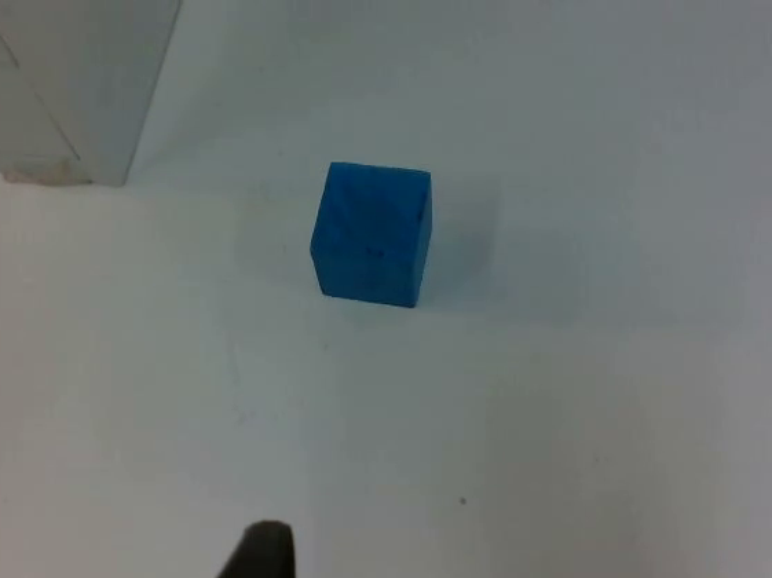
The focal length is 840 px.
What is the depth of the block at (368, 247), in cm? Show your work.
Real span ≈ 6.7 cm
Opposite edges: (361, 300), (381, 166)
Apparent span = √((381 - 361)² + (300 - 166)²) = 135 px
Depth = focal length × real span / apparent span = 840 × 6.7 / 135 = 41.7 cm
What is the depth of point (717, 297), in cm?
41.1
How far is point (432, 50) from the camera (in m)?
0.489
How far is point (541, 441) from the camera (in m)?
0.392
